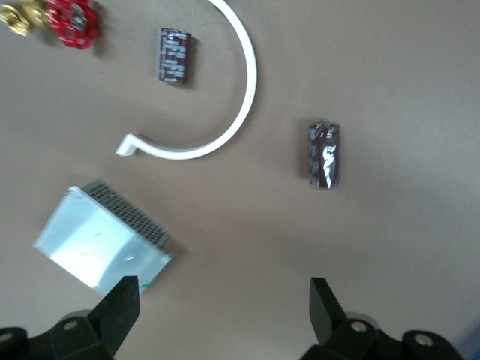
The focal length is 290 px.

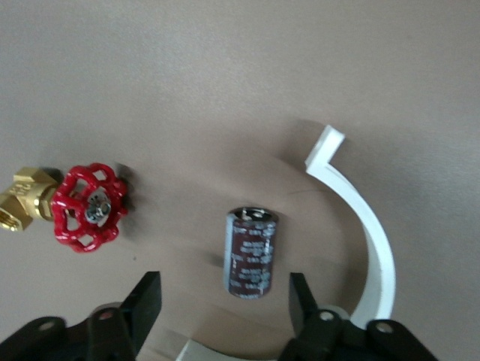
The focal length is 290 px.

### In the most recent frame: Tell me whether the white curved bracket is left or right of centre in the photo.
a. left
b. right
b

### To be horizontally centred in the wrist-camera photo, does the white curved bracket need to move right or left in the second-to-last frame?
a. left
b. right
b

